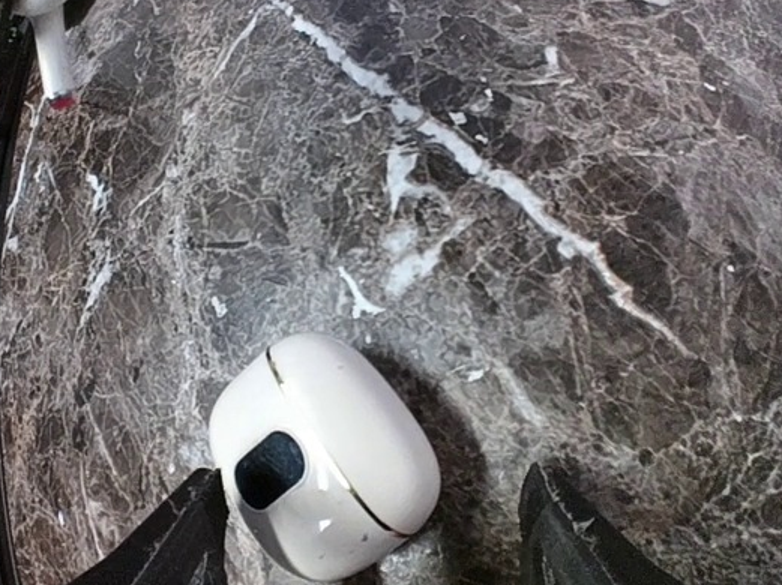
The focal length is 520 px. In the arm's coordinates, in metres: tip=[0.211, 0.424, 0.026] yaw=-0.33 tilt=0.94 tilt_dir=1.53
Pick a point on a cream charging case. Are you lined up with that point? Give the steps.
Cream charging case: at (327, 461)
Going straight down, the gripper lands at: (373, 498)
Offset right in the picture ≈ -0.007 m
Offset up in the picture ≈ 0.007 m
Picture right, in the arm's axes = (cos(yaw), sin(yaw)) = (cos(-0.33), sin(-0.33)) = (0.946, -0.324)
Picture up, in the arm's axes = (-sin(yaw), cos(yaw)) = (0.324, 0.946)
Move = offset right × picture right + offset up × picture up = -0.007 × (0.946, -0.324) + 0.007 × (0.324, 0.946) = (-0.004, 0.009) m
Target = tip + move = (0.211, 0.424) + (-0.004, 0.009) = (0.207, 0.433) m
Length of the move = √((-0.004)² + 0.009²) = 0.010 m
Lined up (within 0.02 m)? 0.010 < 0.02, so yes
